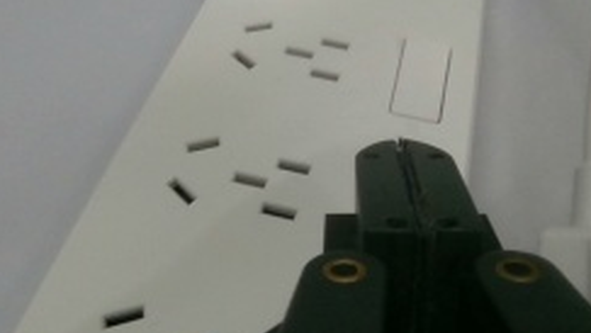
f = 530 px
Q: Depth reading at point (x=536, y=88)? Roughly is fine.
A: 175 millimetres
Q: Depth reading at point (x=353, y=61)? Roughly is fine.
A: 148 millimetres
Q: Depth reading at point (x=110, y=178)? Roughly is fine.
A: 128 millimetres
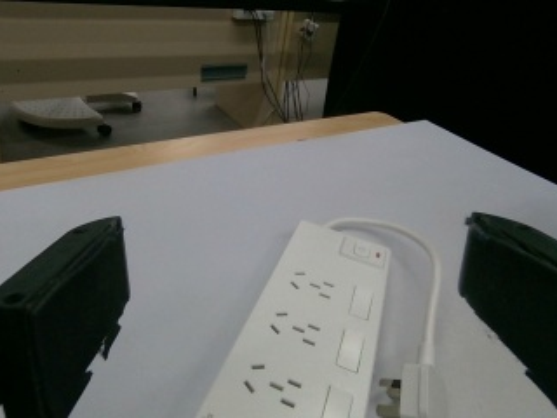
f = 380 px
Q: Depth reading at point (x=242, y=305)? Roughly is fine.
A: 292 millimetres
Q: Depth reading at point (x=404, y=227)? Roughly is fine.
A: 376 millimetres
Q: Depth reading at point (x=234, y=173)? Roughly is fine.
A: 452 millimetres
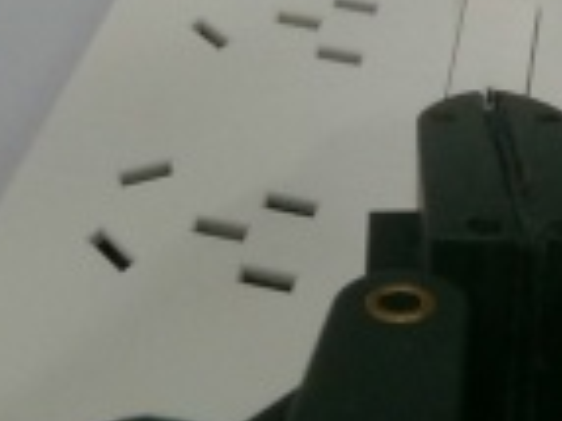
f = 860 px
Q: Depth reading at point (x=296, y=273)? Roughly is fine.
A: 126 millimetres
Q: Depth reading at point (x=56, y=159)? Roughly is fine.
A: 139 millimetres
Q: Depth reading at point (x=115, y=415)? Roughly is fine.
A: 117 millimetres
